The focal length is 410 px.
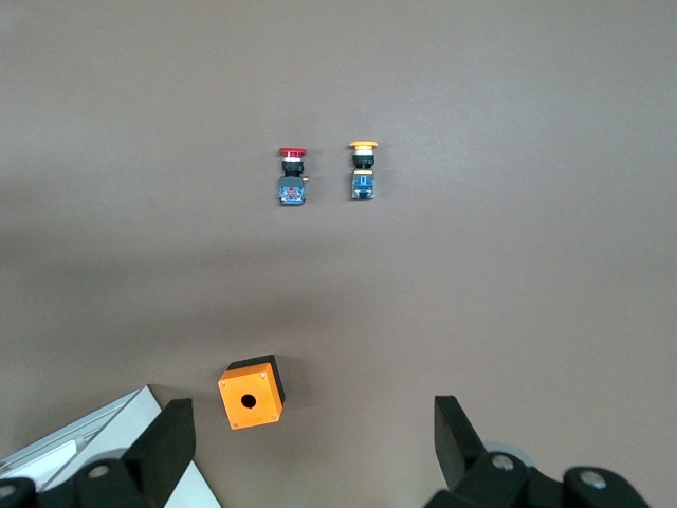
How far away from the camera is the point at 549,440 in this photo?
640 millimetres

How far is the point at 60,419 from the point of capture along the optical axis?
2.165 feet

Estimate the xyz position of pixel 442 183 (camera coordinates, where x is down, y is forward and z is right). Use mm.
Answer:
(-102, 580, 144)

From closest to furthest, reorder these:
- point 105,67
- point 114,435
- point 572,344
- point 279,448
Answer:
point 114,435
point 105,67
point 572,344
point 279,448

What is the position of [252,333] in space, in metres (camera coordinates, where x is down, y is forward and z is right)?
(0.120, 0.626, -0.136)

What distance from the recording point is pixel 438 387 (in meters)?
0.631

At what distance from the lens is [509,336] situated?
2.013 ft

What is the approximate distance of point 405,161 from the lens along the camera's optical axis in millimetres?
577

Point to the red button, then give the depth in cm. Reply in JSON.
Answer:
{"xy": [292, 175], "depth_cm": 56.4}

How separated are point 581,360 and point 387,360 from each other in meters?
0.293

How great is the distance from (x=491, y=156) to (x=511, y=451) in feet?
1.510

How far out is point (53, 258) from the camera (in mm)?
617

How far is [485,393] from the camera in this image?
2.068ft

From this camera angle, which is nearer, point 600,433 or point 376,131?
point 376,131

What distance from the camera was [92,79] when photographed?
1.876 ft

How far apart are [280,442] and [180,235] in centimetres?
36.4

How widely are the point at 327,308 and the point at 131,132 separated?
1.247 ft

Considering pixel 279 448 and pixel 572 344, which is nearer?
pixel 572 344
